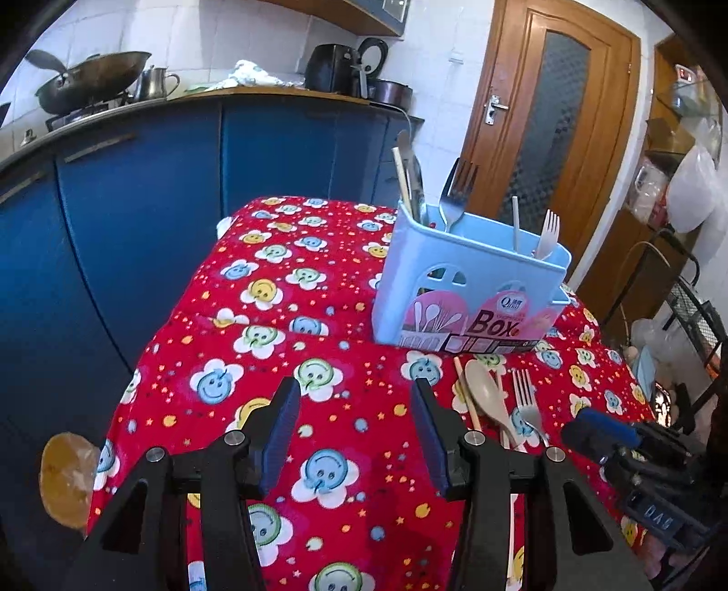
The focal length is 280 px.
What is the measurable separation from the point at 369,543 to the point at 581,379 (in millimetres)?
278

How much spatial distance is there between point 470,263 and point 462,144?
149.2cm

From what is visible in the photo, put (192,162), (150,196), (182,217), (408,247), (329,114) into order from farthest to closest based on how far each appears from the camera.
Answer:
1. (329,114)
2. (182,217)
3. (192,162)
4. (150,196)
5. (408,247)

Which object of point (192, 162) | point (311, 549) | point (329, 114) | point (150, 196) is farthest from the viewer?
point (329, 114)

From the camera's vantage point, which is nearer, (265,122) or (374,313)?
(374,313)

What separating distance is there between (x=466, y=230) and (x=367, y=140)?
101.0cm

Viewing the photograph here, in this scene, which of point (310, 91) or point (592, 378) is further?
point (310, 91)

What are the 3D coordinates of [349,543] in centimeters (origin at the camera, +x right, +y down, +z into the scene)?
(-0.5, 12.9, 11.8)

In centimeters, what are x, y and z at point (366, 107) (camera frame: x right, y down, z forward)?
(3.3, -78.4, 87.6)

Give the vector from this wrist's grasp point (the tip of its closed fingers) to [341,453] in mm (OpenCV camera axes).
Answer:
(-10, 55, 30)

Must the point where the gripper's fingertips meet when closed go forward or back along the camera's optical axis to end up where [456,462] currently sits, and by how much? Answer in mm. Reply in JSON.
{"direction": "back", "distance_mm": 61}

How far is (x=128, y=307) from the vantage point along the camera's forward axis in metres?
0.481

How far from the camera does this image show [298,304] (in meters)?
0.271

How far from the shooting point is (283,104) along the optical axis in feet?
1.900

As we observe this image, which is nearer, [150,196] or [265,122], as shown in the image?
[150,196]

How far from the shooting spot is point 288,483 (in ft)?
0.461

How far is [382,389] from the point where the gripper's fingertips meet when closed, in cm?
7.7

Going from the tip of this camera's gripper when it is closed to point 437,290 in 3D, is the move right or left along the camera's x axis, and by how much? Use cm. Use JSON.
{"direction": "right", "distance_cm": 5.9}

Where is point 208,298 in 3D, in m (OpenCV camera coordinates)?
(-0.148, -0.013, 0.250)

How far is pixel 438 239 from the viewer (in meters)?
0.177

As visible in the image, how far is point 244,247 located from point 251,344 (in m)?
0.149

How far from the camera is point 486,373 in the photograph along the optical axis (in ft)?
0.692

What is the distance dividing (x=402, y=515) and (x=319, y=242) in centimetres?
31.4

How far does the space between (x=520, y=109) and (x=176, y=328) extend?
1.642 m

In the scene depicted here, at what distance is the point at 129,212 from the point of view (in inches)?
15.56

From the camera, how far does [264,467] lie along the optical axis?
0.223 feet

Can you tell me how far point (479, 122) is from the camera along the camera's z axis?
1.139 meters
